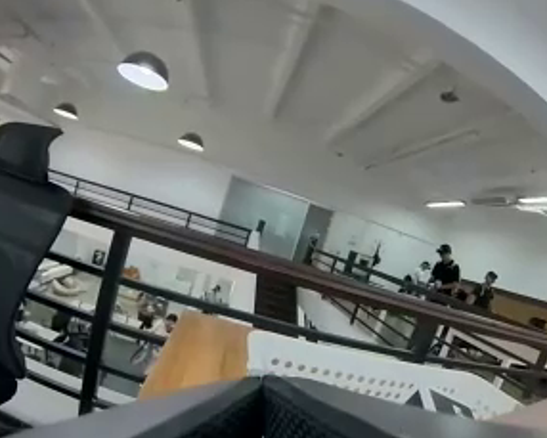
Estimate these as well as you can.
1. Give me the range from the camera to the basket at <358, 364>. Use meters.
0.31 m
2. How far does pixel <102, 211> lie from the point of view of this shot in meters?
0.88 m
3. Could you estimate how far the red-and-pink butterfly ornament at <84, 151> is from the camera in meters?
This image doesn't seem to have a red-and-pink butterfly ornament in it.
